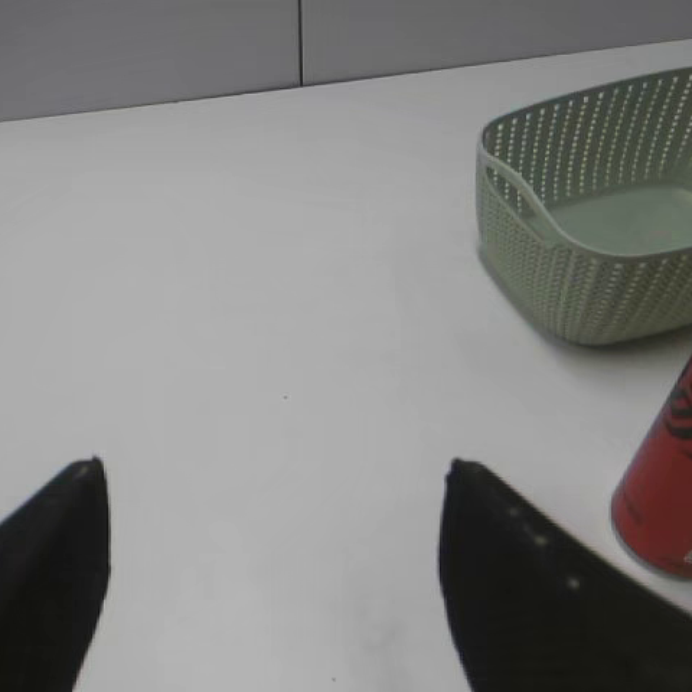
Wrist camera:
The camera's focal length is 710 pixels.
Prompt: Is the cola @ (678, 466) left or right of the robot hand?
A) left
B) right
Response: B

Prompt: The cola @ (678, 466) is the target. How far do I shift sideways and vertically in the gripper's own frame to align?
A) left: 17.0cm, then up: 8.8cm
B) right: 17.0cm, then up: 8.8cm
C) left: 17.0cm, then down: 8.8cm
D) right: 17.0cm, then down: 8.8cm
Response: D

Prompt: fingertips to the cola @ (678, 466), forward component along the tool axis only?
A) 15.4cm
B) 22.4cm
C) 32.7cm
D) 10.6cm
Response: A

